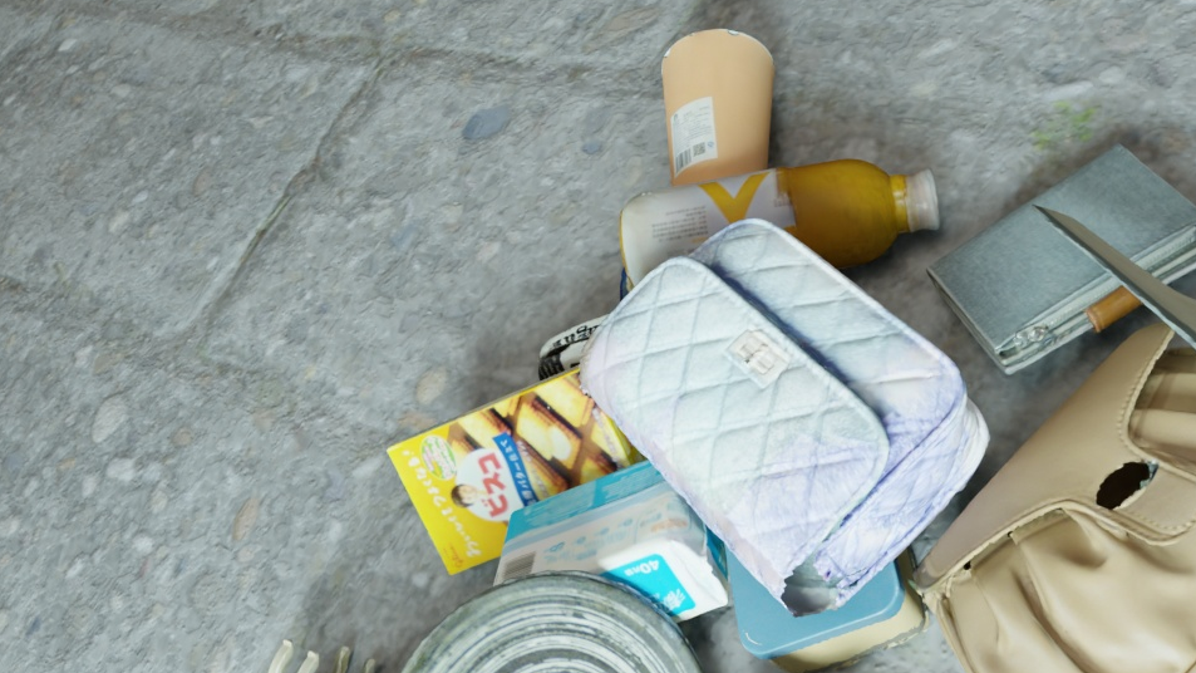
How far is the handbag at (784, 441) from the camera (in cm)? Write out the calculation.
Edge pixels: (655, 268), (921, 534)
Actual size ~ 18.5 cm
Size in pixels = sqrt((921 - 655)**2 + (534 - 268)**2) = 376 px
Focal length ~ 1150 px
Distance from the camera = focal length * actual size / size in pixels = 1150 * 18.5 / 376 = 56.6 cm
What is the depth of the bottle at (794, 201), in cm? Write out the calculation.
Edge pixels: (620, 235), (939, 204)
Actual size ~ 19.3 cm
Size in pixels = sqrt((939 - 620)**2 + (235 - 204)**2) = 321 px
Distance from the camera = focal length * actual size / size in pixels = 1150 * 19.3 / 321 = 69.1 cm
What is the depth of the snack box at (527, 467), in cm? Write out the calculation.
Edge pixels: (418, 516), (609, 418)
Actual size ~ 12.8 cm
Size in pixels = sqrt((609 - 418)**2 + (516 - 418)**2) = 215 px
Distance from the camera = focal length * actual size / size in pixels = 1150 * 12.8 / 215 = 68.5 cm
